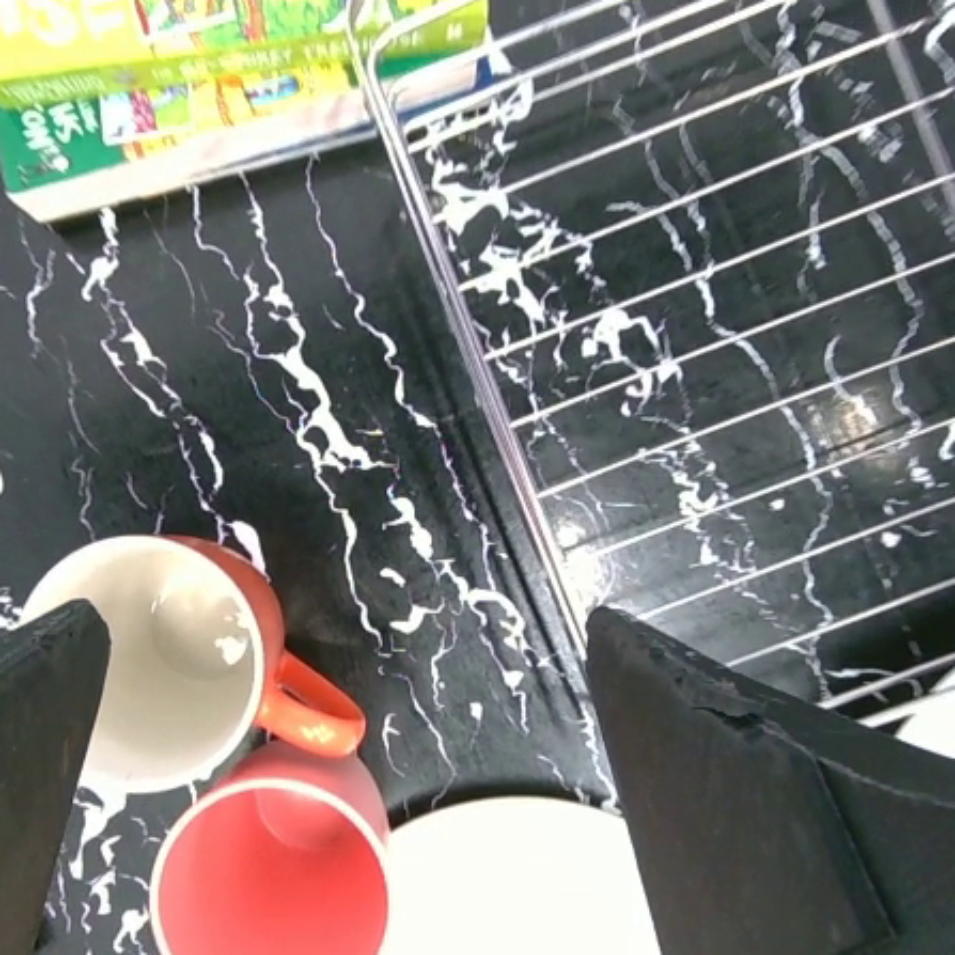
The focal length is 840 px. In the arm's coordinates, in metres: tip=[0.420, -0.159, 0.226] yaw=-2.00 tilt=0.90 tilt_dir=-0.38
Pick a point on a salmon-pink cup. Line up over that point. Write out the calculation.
Salmon-pink cup: pixel (272, 870)
Where the gripper would land: (380, 569)
Gap right in the image ≈ -0.041 m
Gap up in the image ≈ -0.121 m
Image right, in the arm's axes = (cos(yaw), sin(yaw)) = (cos(-2.00), sin(-2.00)) = (-0.416, -0.909)
Image up, in the arm's axes = (-sin(yaw), cos(yaw)) = (0.909, -0.416)
Move = gap right × image right + gap up × image up = -0.041 × (-0.416, -0.909) + (-0.121) × (0.909, -0.416) = (-0.093, 0.088) m
New position = tip + move = (0.420, -0.159) + (-0.093, 0.088) = (0.327, -0.071) m
Length of the move = √((-0.093)² + 0.088²) = 0.128 m
Lined up already (within 0.02 m)? 0.128 ≥ 0.02, so no
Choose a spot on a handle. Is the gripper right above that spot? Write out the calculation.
Handle: pixel (323, 725)
Where the gripper would land: (380, 569)
Gap right in the image ≈ -0.016 m
Gap up in the image ≈ -0.048 m
Image right, in the arm's axes = (cos(yaw), sin(yaw)) = (cos(-2.00), sin(-2.00)) = (-0.416, -0.909)
Image up, in the arm's axes = (-sin(yaw), cos(yaw)) = (0.909, -0.416)
Move = gap right × image right + gap up × image up = -0.016 × (-0.416, -0.909) + (-0.048) × (0.909, -0.416) = (-0.037, 0.035) m
New position = tip + move = (0.420, -0.159) + (-0.037, 0.035) = (0.383, -0.124) m
Length of the move = √((-0.037)² + 0.035²) = 0.051 m
Lined up (within 0.02 m)? 0.051 ≥ 0.02, so no
